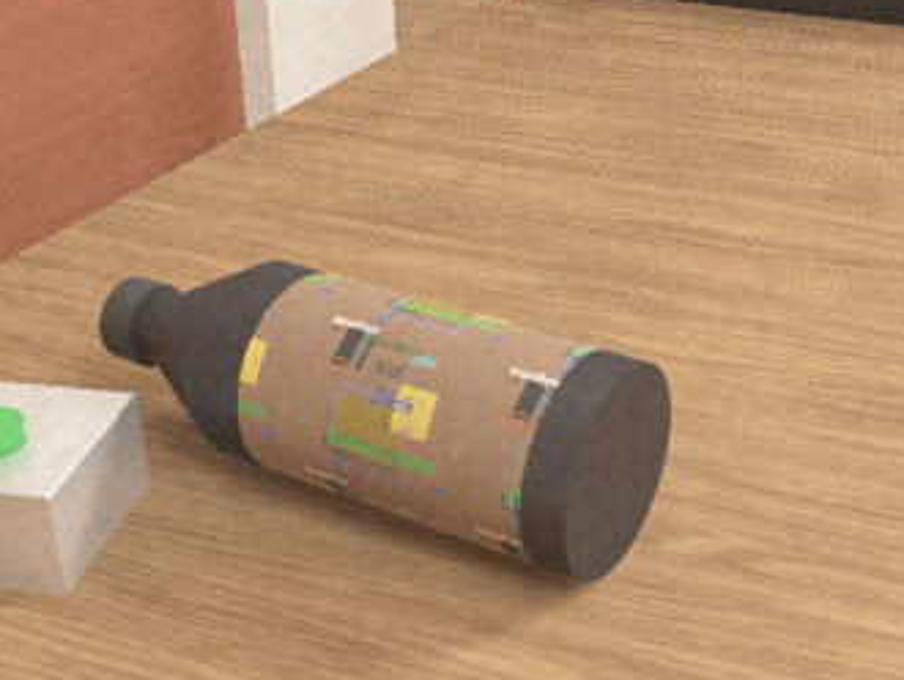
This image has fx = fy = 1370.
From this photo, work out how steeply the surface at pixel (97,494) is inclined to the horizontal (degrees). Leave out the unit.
90
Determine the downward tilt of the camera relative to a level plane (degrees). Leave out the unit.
27
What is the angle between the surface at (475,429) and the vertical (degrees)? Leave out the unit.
34
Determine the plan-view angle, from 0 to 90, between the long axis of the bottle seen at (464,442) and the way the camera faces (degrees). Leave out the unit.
56
